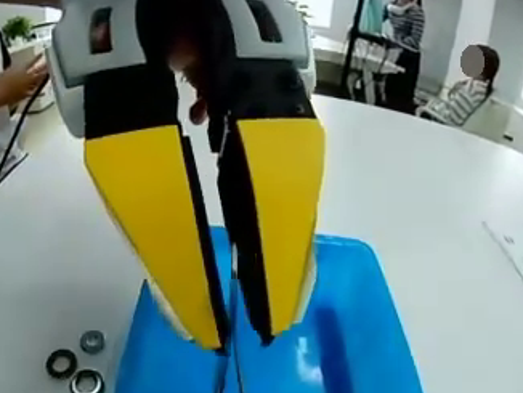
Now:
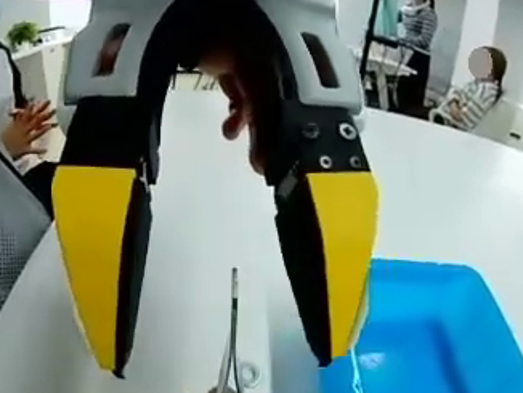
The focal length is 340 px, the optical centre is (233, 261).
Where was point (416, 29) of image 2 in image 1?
[405, 29]
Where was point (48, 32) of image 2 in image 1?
[42, 28]
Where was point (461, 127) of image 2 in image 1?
[447, 123]
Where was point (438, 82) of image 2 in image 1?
[429, 82]
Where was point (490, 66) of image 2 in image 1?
[481, 65]
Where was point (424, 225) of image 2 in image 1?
[349, 206]
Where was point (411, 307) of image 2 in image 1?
hidden
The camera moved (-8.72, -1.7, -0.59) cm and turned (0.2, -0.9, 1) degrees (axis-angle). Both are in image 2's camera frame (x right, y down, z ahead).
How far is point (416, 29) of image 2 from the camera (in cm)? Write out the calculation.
Same point in image 1: (405, 29)
Lens distortion: too large to triangulate
Depth ≈ 135.4 cm
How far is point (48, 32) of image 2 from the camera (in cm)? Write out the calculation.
Same point in image 1: (42, 28)
Lens distortion: too large to triangulate
Depth ≈ 290.6 cm
